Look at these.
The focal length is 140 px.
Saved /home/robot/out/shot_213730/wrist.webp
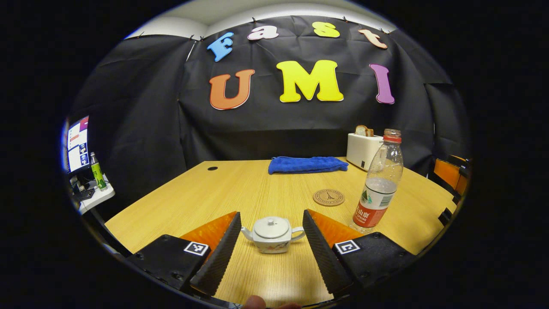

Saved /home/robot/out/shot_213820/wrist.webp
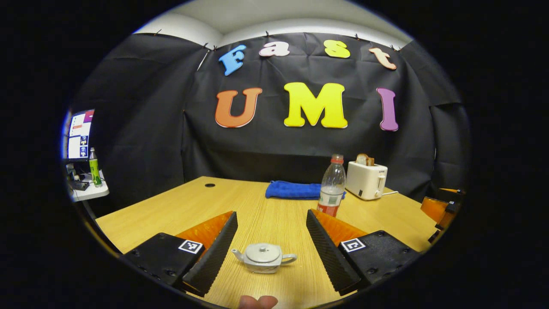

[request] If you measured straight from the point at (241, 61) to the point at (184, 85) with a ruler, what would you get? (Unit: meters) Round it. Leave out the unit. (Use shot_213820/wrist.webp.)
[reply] 0.46
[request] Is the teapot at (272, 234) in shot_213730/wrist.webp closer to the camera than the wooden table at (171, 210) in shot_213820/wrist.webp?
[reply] yes
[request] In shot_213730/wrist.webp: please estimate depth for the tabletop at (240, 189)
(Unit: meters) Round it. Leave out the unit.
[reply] 0.42
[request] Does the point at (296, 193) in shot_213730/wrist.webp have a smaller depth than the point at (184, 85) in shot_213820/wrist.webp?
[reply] yes
